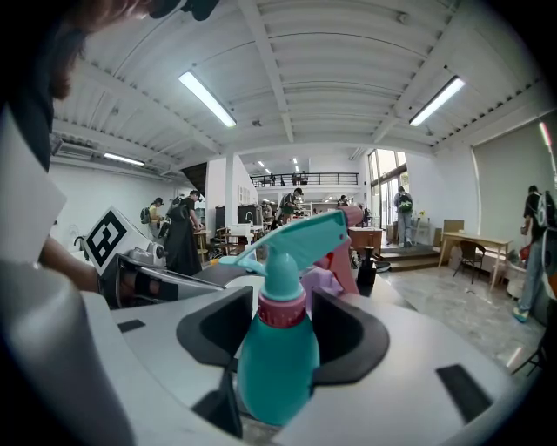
point column 327, row 131 camera depth - 245 cm
straight-line distance point column 327, row 131 to point column 210, row 141 - 268 cm
point column 338, row 226 camera depth - 9 cm
farthest of point column 335, row 228 and point column 240, row 136 - point column 240, row 136
distant one of point column 210, row 141, point column 279, row 287 - point column 210, row 141
